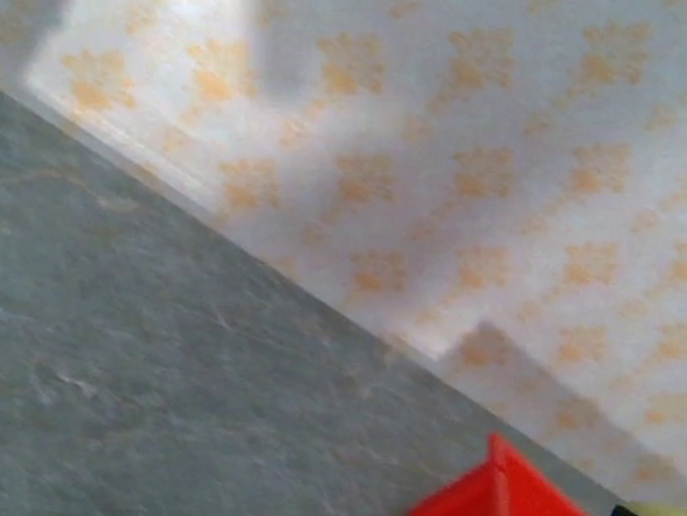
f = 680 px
distance camera to the spot at pixel (x=614, y=287) - 0.644 metres.
the spot at pixel (x=353, y=307) farther than the spot at pixel (x=466, y=12) by - 0.126 metres.
depth at the spot at pixel (x=574, y=511) - 0.454 metres.
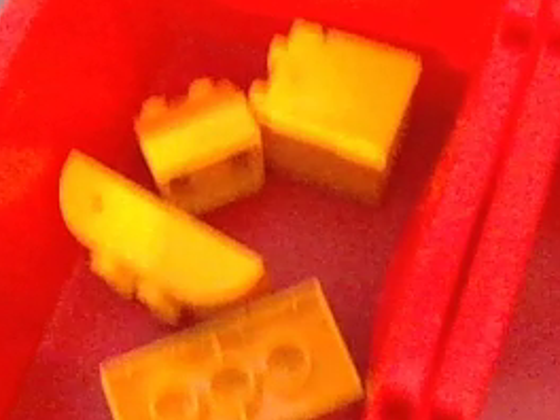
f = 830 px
distance camera to the spot at pixel (x=249, y=45) - 0.275 metres.
the spot at pixel (x=206, y=130) farther than the spot at pixel (x=484, y=312) by - 0.071 metres.
depth at the spot at pixel (x=351, y=115) - 0.235 metres.
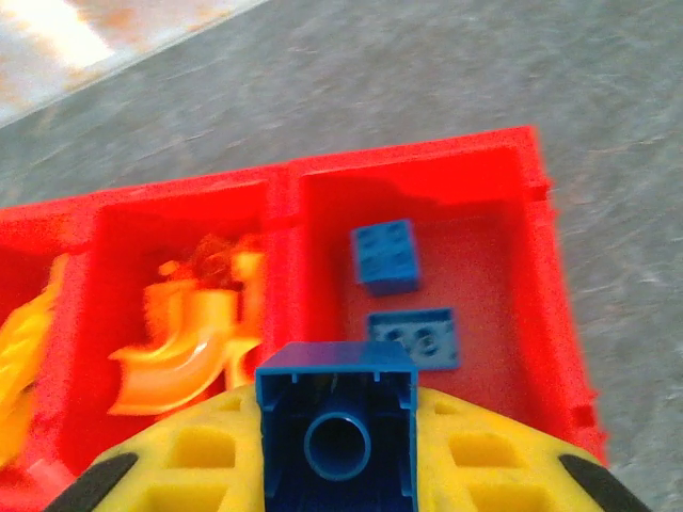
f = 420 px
distance camera to the spot at pixel (x=442, y=466) - 0.061 metres.
depth at the spot at pixel (x=549, y=54) - 0.284 metres.
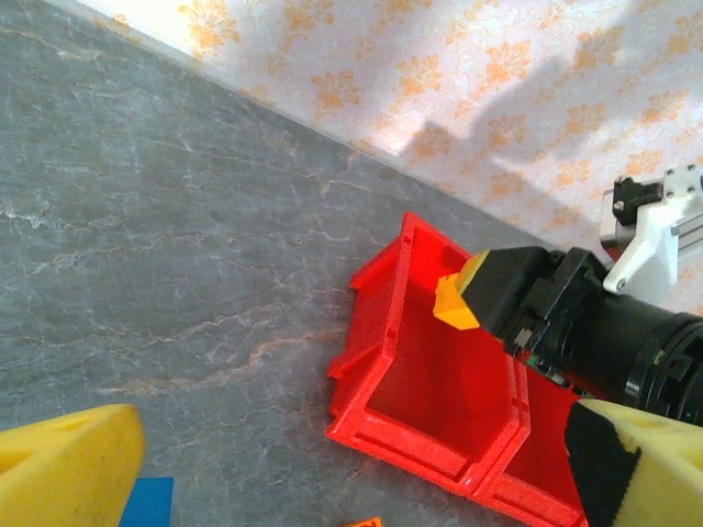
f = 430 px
distance camera to the spot at pixel (x=410, y=505) - 0.311 metres.
depth at the spot at pixel (x=211, y=171) - 0.368 metres.
